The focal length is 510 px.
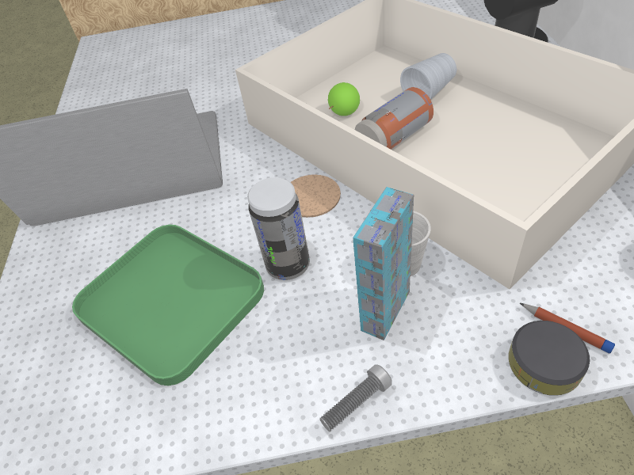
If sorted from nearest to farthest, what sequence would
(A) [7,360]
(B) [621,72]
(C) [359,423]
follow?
1. (C) [359,423]
2. (A) [7,360]
3. (B) [621,72]

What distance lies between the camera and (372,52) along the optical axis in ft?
3.791

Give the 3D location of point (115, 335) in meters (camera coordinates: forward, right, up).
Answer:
(0.716, -0.283, -0.137)

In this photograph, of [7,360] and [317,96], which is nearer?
[7,360]

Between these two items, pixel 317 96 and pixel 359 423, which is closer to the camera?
pixel 359 423

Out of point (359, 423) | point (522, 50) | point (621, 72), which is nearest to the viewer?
point (359, 423)

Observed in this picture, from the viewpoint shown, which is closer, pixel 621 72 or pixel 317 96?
pixel 621 72

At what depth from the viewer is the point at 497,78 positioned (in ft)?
3.259

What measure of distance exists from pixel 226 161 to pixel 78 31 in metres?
0.755

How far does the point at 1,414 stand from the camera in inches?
25.86

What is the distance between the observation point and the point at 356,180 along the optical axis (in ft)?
2.758

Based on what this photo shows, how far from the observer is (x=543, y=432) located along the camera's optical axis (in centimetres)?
118.8

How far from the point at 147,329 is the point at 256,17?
37.47 inches

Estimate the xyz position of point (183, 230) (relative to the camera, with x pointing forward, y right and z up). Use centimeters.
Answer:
(81.9, -21.4, 1.1)

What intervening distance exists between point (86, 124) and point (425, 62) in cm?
60.9

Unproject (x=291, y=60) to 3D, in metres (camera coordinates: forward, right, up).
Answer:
(1.006, -0.051, 0.349)

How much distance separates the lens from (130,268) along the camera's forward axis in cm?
79.7

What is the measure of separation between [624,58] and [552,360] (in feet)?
2.336

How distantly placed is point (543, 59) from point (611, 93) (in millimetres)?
129

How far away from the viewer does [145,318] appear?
0.730m

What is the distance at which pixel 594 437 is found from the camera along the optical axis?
116.9 cm

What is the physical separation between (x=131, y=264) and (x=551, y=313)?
0.613 metres

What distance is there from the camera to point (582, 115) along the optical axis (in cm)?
90.4
